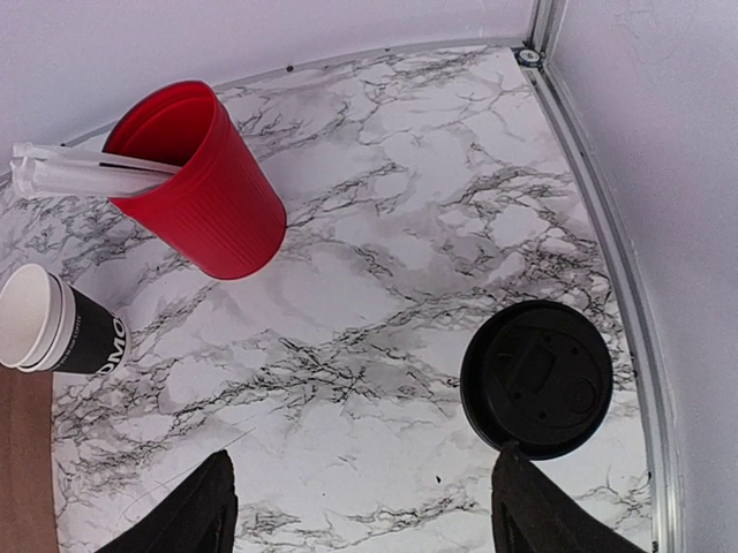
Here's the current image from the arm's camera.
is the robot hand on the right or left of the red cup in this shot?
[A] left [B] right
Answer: [B]
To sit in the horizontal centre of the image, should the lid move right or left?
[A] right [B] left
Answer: [B]
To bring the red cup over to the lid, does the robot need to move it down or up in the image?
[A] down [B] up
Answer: [A]
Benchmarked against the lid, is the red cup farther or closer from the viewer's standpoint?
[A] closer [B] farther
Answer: [B]
